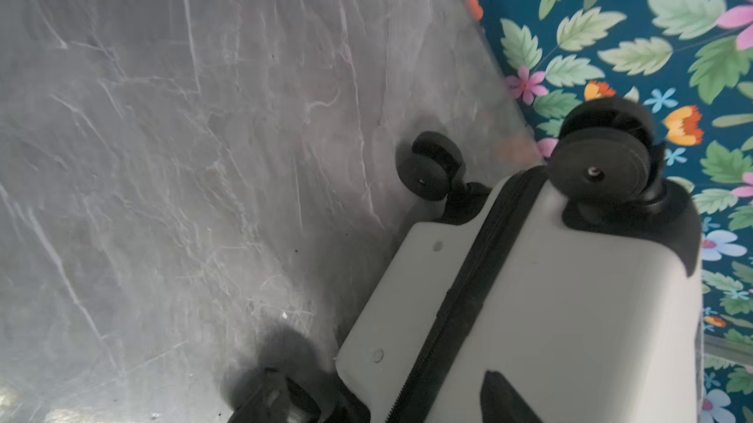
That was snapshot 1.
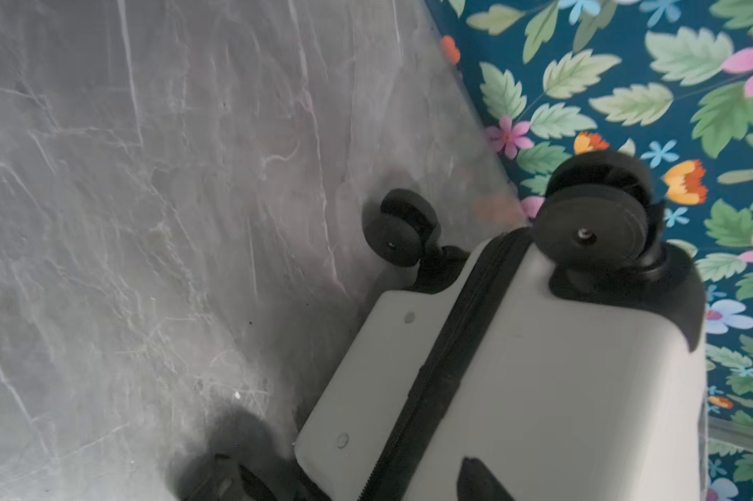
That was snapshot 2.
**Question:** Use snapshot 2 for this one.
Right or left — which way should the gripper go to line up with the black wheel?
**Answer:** Right

